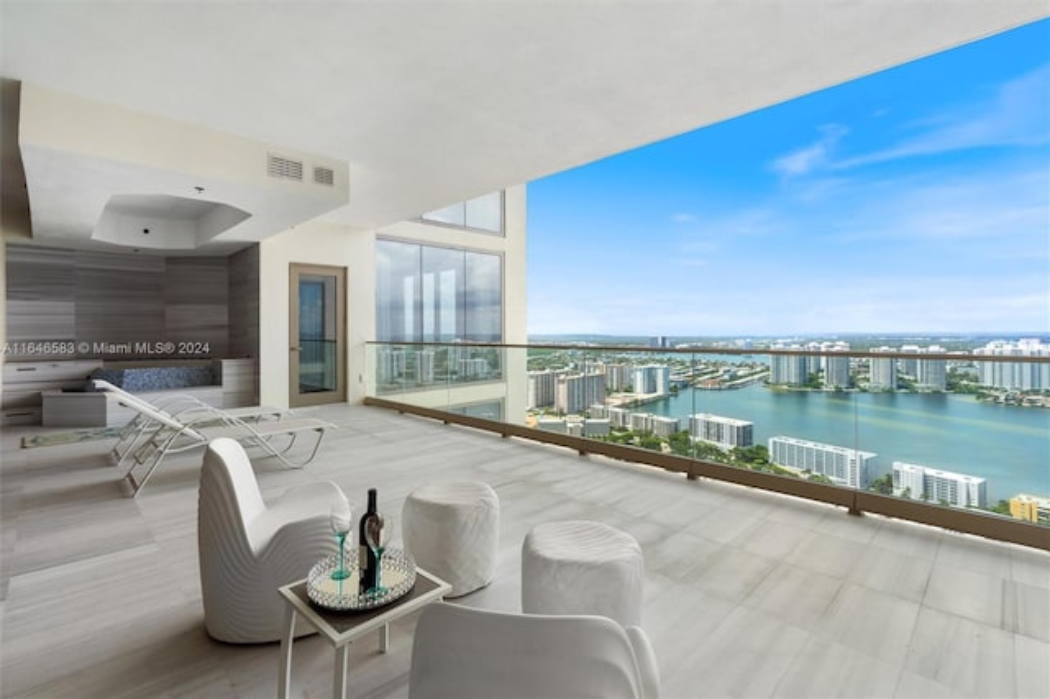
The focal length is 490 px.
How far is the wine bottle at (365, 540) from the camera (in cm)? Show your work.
Endpoints: (370, 488), (369, 591)
True span ≈ 29.8 cm
Span in pixels = √((370 - 369)² + (591 - 488)²) = 103 px
Depth = focal length × true span / span in pixels = 490 × 29.8 / 103 = 141.8 cm
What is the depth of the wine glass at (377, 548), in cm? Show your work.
Endpoints: (374, 512), (380, 593)
True span ≈ 23.6 cm
Span in pixels = √((380 - 374)² + (593 - 512)²) = 81 px
Depth = focal length × true span / span in pixels = 490 × 23.6 / 81 = 142.8 cm
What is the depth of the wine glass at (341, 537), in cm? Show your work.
Endpoints: (342, 493), (342, 580)
True span ≈ 26.2 cm
Span in pixels = 580 - 493 = 87 px
Depth = focal length × true span / span in pixels = 490 × 26.2 / 87 = 147.6 cm
